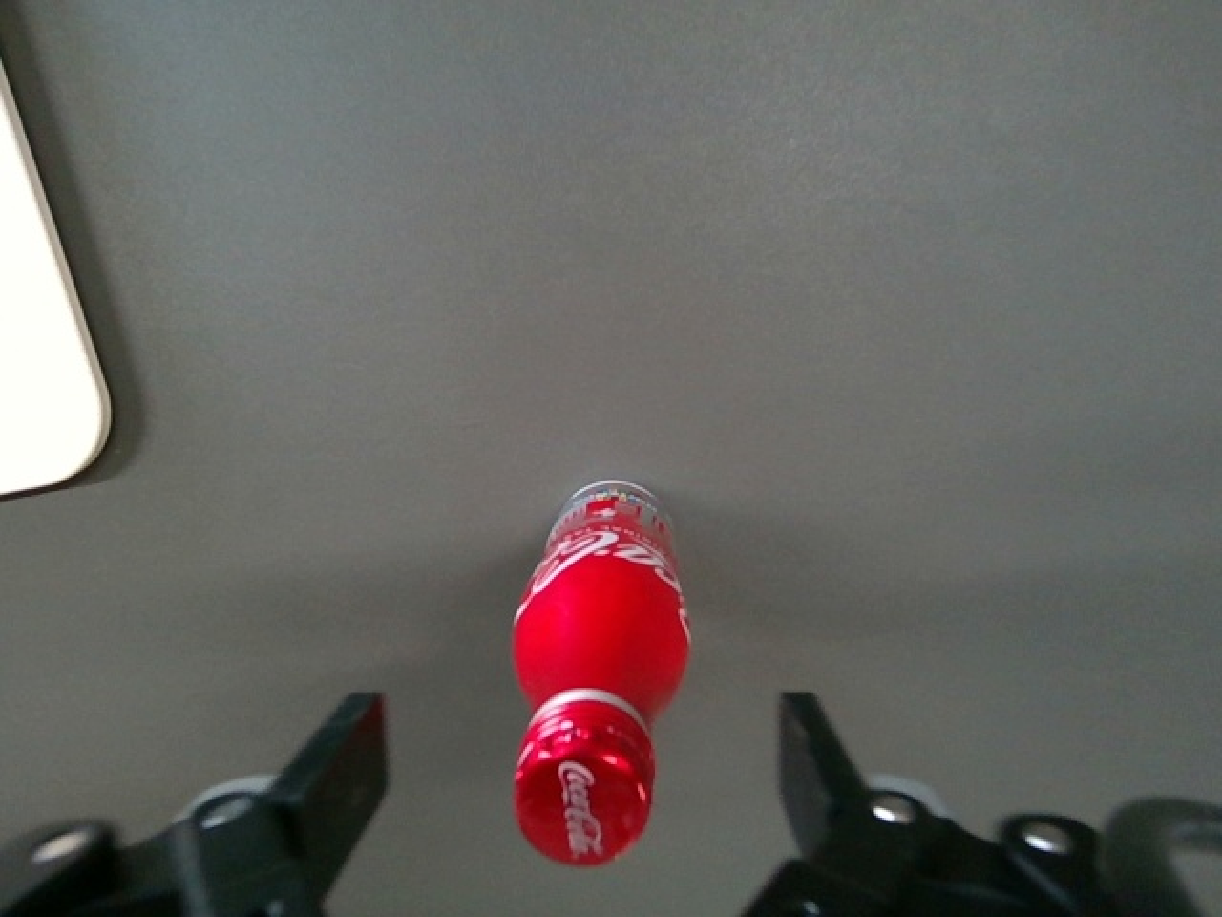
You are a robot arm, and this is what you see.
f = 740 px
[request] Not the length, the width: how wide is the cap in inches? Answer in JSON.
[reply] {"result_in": 1.1}
